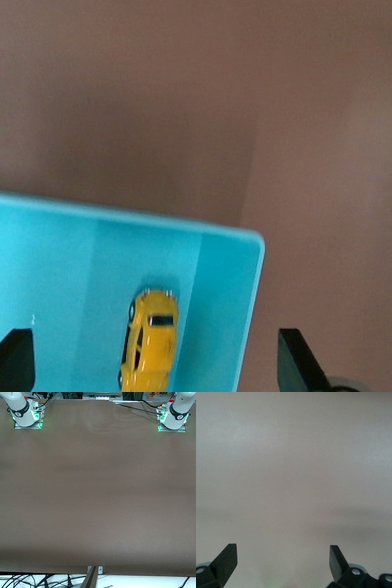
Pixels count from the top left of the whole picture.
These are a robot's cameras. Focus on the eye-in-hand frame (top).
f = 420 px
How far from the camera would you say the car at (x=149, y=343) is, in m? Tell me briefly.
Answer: The car at (x=149, y=343) appears at a camera distance of 0.387 m.
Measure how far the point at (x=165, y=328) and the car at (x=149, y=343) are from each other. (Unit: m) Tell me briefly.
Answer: The Euclidean distance from the point at (x=165, y=328) to the car at (x=149, y=343) measures 0.020 m.
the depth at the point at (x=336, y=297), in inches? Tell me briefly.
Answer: The point at (x=336, y=297) lies at roughly 20.1 in from the camera.
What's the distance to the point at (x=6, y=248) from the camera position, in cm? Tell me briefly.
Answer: The point at (x=6, y=248) is at a depth of 35.4 cm.
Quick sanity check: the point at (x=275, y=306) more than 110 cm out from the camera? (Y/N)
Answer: N.
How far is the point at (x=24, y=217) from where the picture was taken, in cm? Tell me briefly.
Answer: From where the picture was taken, the point at (x=24, y=217) is about 35.6 cm away.
